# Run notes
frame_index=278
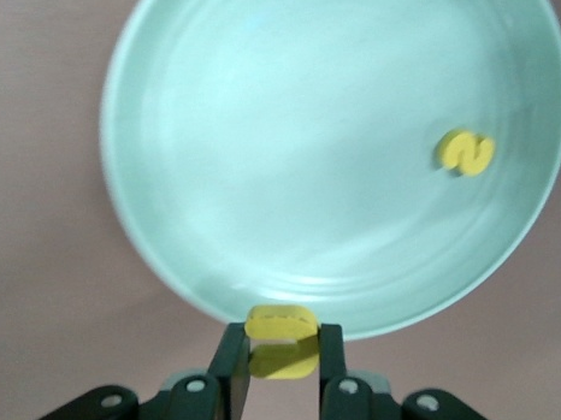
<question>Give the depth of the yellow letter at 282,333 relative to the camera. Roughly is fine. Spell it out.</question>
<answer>Six inches</answer>
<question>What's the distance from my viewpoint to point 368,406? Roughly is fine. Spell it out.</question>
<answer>Four inches</answer>
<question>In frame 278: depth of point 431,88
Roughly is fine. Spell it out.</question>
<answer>Eight inches</answer>
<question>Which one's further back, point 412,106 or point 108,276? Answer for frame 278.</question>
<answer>Point 108,276</answer>
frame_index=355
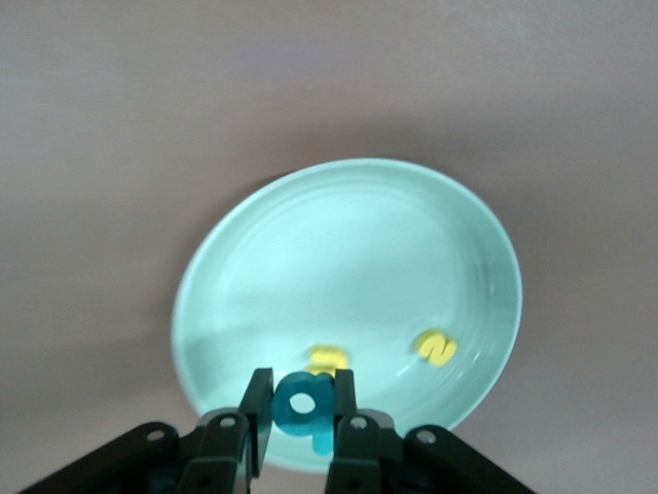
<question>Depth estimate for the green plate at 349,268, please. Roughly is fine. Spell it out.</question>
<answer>Nine inches</answer>
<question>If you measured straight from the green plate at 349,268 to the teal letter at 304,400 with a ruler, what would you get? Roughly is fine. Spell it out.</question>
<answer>Four inches</answer>
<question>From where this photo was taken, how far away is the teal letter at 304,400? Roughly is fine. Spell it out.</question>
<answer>Six inches</answer>
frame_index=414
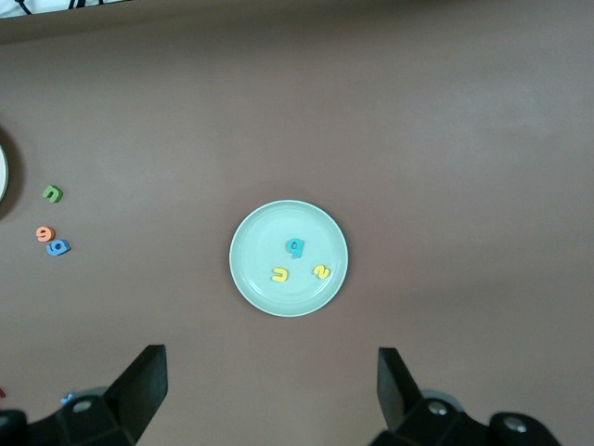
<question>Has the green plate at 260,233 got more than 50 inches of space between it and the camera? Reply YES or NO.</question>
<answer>NO</answer>
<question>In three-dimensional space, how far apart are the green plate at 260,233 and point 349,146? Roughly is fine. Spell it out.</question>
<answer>Eight inches</answer>
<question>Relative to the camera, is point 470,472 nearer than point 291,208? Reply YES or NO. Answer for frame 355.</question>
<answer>YES</answer>
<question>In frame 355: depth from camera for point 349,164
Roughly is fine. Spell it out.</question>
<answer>Eight inches</answer>
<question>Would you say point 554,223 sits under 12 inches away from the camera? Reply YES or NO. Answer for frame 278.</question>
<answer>YES</answer>
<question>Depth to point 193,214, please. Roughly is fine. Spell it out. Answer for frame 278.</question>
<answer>Nine inches</answer>
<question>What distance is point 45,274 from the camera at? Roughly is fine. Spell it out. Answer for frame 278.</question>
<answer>Nine inches</answer>
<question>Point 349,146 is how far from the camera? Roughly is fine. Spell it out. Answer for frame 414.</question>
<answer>Twenty-four inches</answer>
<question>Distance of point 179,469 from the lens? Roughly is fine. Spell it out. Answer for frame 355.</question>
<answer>Four inches</answer>
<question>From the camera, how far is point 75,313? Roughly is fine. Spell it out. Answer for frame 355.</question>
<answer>Nine inches</answer>
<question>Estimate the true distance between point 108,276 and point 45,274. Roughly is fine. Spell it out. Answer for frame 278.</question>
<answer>One inch</answer>
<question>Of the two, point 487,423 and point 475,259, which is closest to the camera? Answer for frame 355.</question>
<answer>Point 475,259</answer>
